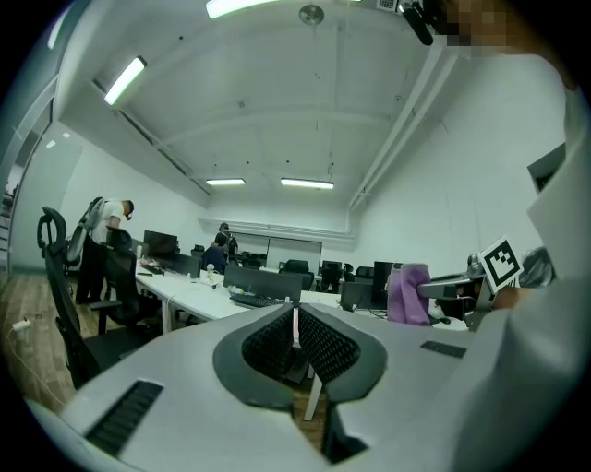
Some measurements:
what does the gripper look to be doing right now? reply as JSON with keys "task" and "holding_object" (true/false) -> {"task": "no clear manipulation yet, gripper is held up in an office", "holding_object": false}
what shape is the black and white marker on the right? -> It's a flat square.
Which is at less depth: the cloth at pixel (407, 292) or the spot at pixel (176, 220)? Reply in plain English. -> The cloth at pixel (407, 292) is the nearer one.
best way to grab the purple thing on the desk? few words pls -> pinch a loose fold, lift gently
